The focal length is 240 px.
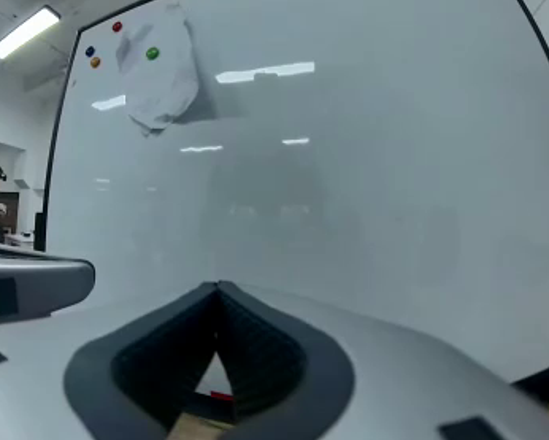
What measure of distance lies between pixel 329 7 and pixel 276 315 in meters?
0.527

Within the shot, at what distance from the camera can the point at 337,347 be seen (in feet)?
0.233

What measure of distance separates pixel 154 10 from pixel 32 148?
4.265 meters

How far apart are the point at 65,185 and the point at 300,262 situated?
545 millimetres

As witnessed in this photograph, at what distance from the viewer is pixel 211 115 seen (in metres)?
0.386

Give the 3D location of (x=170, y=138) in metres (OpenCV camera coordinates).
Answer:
(-0.191, -0.148, 0.396)

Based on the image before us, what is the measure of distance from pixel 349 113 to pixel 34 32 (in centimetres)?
284.6

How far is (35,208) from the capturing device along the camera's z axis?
2.615m

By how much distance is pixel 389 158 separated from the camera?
357 millimetres

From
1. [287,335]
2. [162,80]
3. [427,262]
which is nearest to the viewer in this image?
[287,335]

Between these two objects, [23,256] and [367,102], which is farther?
[367,102]

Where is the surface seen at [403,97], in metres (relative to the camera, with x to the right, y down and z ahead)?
(0.222, -0.186, 0.352)

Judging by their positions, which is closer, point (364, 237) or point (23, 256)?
point (23, 256)

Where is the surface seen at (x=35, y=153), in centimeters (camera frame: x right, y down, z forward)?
(-387.6, -91.5, 257.9)

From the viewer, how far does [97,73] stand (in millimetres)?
413

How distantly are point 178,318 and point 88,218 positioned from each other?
49.5cm

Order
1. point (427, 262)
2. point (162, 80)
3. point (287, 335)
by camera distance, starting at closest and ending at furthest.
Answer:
1. point (287, 335)
2. point (427, 262)
3. point (162, 80)

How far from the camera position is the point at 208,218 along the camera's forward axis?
390 millimetres

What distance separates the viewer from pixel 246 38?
1.235 ft

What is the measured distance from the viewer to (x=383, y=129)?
0.357 metres

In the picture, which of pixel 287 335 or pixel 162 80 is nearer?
pixel 287 335

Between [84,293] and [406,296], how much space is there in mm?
397

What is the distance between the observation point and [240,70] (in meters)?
0.379
